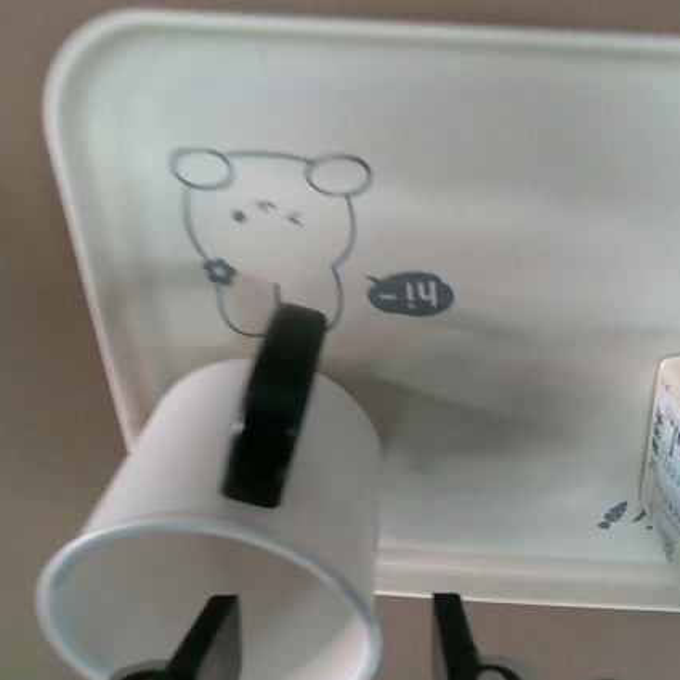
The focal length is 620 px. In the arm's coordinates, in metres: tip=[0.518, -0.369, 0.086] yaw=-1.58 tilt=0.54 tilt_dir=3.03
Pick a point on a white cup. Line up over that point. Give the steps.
White cup: at (178, 464)
Going straight down, the gripper lands at: (359, 427)
Error right in the image ≈ -0.044 m
Error up in the image ≈ 0.032 m (as if seen from straight overhead; perspective puts the point's pixel below the landing spot)
Image right, in the arm's axes = (cos(yaw), sin(yaw)) = (cos(-1.58), sin(-1.58)) = (-0.009, -1.000)
Image up, in the arm's axes = (-sin(yaw), cos(yaw)) = (1.000, -0.009)
Move = error right × image right + error up × image up = -0.044 × (-0.009, -1.000) + 0.032 × (1.000, -0.009) = (0.032, 0.044) m
New position = tip + move = (0.518, -0.369) + (0.032, 0.044) = (0.550, -0.325) m
Length of the move = √(0.032² + 0.044²) = 0.054 m
Already lined up (within 0.02 m)? 0.054 ≥ 0.02, so no
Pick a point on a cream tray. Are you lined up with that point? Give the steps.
Cream tray: at (578, 193)
Going straight down, the gripper lands at: (359, 427)
Error right in the image ≈ 0.068 m
Error up in the image ≈ 0.086 m
Image right, in the arm's axes = (cos(yaw), sin(yaw)) = (cos(-1.58), sin(-1.58)) = (-0.009, -1.000)
Image up, in the arm's axes = (-sin(yaw), cos(yaw)) = (1.000, -0.009)
Move = error right × image right + error up × image up = 0.068 × (-0.009, -1.000) + 0.086 × (1.000, -0.009) = (0.085, -0.069) m
New position = tip + move = (0.518, -0.369) + (0.085, -0.069) = (0.603, -0.438) m
Length of the move = √(0.085² + (-0.069)²) = 0.109 m
Lined up (within 0.02 m)? 0.109 ≥ 0.02, so no
